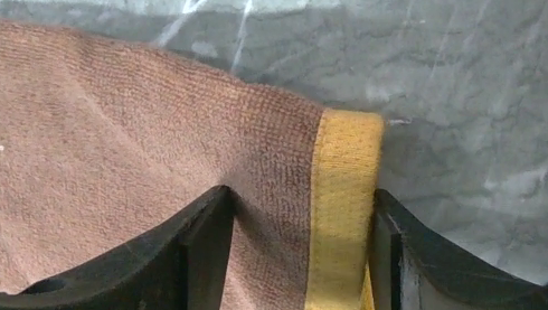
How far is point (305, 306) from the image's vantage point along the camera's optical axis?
14.7cm

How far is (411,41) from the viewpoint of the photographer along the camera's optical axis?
5.29 inches

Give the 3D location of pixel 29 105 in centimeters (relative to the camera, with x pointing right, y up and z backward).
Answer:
(-8.7, 1.8, -18.1)

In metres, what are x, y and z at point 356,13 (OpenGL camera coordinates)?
(0.024, 0.041, -0.138)

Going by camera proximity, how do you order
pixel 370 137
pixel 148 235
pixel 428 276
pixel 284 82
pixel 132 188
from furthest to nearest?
pixel 132 188 → pixel 284 82 → pixel 370 137 → pixel 148 235 → pixel 428 276

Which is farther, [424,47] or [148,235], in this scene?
[424,47]

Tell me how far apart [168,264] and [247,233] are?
0.059m

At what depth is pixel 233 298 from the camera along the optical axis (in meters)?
0.164

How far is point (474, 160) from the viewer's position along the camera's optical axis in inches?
5.36

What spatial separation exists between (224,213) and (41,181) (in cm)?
8.7

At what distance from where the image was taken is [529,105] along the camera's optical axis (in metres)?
0.127

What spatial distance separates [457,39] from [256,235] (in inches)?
3.20

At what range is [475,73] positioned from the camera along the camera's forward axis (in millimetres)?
130

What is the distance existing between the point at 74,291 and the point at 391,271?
0.058 m

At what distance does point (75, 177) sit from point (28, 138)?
0.076ft

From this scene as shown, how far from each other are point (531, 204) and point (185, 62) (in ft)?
0.368

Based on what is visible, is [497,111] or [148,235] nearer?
[148,235]

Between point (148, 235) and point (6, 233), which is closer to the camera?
point (148, 235)

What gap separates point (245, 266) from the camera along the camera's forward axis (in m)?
0.155

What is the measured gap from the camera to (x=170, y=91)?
15.1 centimetres

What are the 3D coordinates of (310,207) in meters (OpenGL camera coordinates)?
(0.010, -0.014, -0.135)

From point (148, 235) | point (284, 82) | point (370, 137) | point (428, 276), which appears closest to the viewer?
point (428, 276)

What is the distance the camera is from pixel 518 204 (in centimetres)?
13.5
